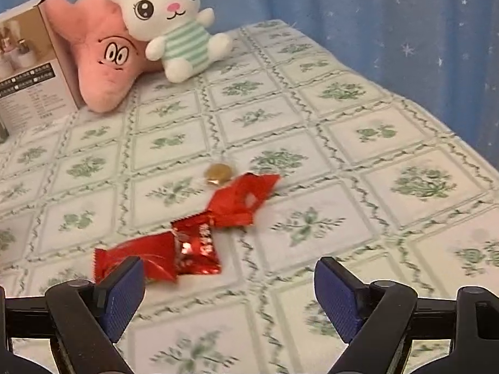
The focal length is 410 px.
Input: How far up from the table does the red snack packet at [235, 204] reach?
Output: 2.5 centimeters
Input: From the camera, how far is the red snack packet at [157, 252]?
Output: 28.9 centimeters
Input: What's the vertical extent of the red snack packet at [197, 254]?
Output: 1.6 centimeters
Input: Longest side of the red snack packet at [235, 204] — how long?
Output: 5.3 centimeters
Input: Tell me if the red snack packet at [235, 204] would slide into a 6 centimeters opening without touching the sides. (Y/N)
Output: Y
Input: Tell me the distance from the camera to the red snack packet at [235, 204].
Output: 31.3 centimeters
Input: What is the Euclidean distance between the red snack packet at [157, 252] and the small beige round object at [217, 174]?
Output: 11.1 centimeters
